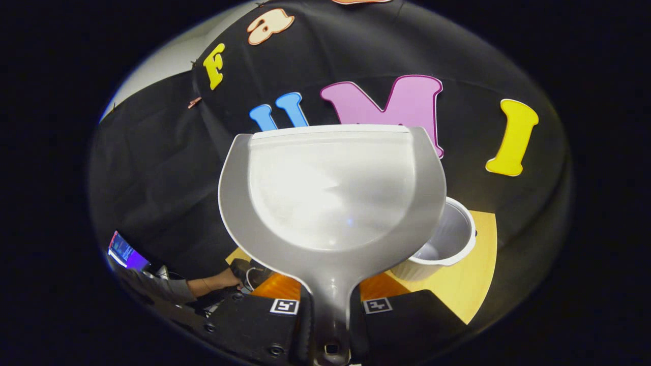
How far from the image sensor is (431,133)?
0.38m

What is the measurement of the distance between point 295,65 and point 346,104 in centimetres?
24.7

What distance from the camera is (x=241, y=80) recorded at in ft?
1.69

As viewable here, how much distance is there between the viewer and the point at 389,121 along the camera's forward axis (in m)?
0.43

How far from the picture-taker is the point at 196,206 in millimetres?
793

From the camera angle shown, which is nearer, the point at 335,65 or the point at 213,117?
the point at 335,65

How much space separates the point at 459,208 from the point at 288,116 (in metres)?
0.72

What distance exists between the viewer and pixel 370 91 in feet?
1.25

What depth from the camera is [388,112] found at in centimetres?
40.7

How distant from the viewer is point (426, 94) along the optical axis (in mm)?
300

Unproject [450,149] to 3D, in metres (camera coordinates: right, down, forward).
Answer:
(0.382, -0.133, 0.382)

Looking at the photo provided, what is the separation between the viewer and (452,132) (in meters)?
0.34

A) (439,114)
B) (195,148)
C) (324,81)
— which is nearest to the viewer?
(439,114)

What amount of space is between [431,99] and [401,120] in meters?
0.12

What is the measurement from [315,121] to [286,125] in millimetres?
152

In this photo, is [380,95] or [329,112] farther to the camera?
[329,112]

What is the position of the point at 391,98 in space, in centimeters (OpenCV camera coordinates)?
(18.2, -28.3, 36.8)

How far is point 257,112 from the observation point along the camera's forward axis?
64.5 centimetres

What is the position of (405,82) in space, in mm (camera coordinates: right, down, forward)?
(208, -311, 304)

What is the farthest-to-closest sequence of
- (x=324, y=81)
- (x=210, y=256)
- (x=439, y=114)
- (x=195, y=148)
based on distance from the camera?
(x=210, y=256)
(x=195, y=148)
(x=324, y=81)
(x=439, y=114)

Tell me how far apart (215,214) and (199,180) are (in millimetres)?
301

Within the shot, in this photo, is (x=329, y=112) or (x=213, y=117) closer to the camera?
(x=329, y=112)

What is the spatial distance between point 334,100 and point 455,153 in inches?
17.13
